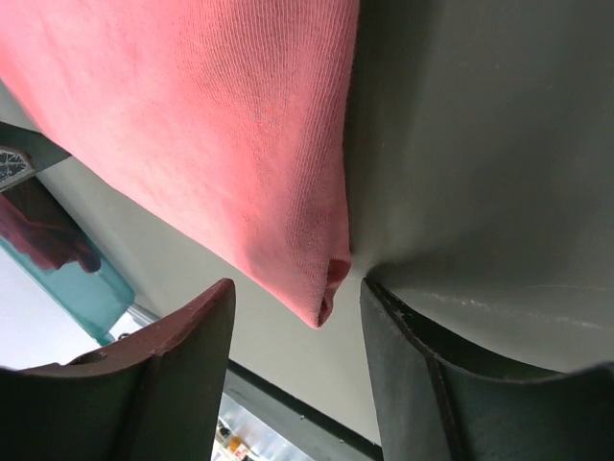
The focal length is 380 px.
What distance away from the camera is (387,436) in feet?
0.344

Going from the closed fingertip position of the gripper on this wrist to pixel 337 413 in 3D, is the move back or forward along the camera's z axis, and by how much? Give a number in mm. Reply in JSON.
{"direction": "forward", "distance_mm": 149}

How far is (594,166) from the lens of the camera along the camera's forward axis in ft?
0.240

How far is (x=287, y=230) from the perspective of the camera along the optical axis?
114mm

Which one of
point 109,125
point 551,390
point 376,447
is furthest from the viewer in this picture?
point 376,447

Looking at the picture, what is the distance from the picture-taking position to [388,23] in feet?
0.265

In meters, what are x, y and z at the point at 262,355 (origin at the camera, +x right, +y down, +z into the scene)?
(-0.039, 0.108, 0.333)

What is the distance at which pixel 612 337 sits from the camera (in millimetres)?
95

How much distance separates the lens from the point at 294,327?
0.236 m

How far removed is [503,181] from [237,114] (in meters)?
0.068

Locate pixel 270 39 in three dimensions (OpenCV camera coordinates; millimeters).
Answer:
(-8, -40, 77)

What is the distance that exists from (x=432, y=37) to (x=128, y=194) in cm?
16.9

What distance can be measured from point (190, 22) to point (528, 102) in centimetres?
7.6

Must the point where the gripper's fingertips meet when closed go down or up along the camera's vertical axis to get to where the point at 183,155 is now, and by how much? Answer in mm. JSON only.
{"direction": "up", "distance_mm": 47}

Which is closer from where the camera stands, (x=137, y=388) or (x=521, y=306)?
(x=137, y=388)

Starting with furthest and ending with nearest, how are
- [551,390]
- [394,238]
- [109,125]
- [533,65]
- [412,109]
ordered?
1. [109,125]
2. [394,238]
3. [412,109]
4. [533,65]
5. [551,390]

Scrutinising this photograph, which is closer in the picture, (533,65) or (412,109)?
(533,65)

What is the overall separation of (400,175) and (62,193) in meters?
0.475

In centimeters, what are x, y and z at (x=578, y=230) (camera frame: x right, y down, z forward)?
(6.1, -0.1, 8.3)

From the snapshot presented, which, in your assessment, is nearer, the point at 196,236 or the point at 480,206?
the point at 480,206

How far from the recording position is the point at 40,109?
0.221 metres

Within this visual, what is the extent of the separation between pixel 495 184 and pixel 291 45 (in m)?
0.057

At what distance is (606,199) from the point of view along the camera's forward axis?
76 mm

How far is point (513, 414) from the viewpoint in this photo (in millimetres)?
49

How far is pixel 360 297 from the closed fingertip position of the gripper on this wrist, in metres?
0.026

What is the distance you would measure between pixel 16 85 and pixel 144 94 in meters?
0.162

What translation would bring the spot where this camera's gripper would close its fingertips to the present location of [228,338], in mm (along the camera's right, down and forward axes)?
(-24, 18, -14)
